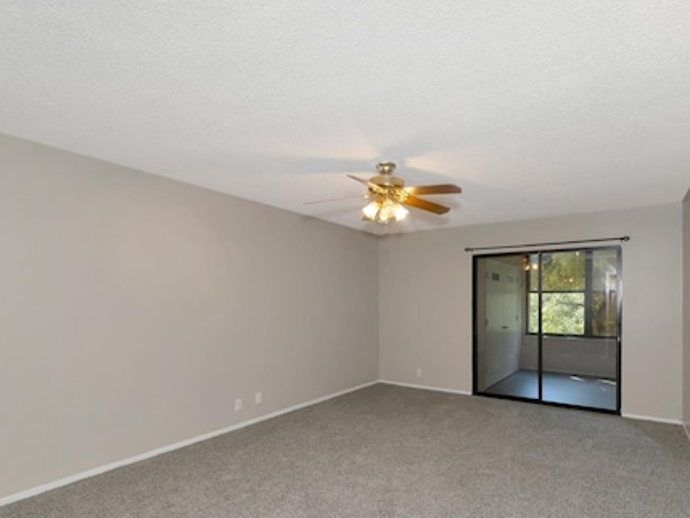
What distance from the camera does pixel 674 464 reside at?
2.98 m

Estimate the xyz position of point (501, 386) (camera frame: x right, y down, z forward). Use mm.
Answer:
(2283, 1857, 5600)

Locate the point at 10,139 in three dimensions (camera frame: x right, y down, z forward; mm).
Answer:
(-2256, -809, 3148)

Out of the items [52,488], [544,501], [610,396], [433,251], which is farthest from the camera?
[433,251]

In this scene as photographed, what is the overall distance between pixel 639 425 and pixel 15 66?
573 centimetres

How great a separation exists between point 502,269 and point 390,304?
1812 mm

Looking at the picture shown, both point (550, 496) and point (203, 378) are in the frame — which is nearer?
point (550, 496)

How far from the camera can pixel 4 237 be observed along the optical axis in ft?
10.1

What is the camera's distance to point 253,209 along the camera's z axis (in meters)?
4.71

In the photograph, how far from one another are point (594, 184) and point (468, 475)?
2815mm

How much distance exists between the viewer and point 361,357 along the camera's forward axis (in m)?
6.09

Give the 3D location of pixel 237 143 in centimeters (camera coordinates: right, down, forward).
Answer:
(-73, -80, 303)

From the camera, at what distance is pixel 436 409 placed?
4.86m

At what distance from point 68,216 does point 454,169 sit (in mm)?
3007

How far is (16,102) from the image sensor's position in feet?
8.59

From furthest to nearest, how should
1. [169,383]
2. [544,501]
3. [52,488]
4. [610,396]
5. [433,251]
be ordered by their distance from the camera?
[433,251] > [610,396] > [169,383] > [52,488] > [544,501]

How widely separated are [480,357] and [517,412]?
1.11 meters

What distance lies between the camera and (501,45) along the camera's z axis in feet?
5.72

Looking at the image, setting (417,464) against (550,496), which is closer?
(550,496)

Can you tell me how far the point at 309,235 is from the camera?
5381 mm

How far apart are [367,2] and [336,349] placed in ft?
15.4

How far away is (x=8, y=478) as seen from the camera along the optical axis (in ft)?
9.81
